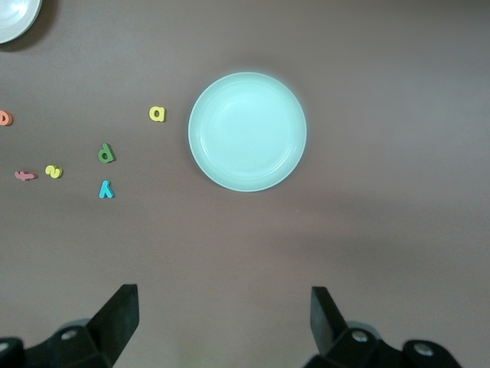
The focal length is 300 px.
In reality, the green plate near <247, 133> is 20 cm wide.
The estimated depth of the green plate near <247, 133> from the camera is 51 cm.
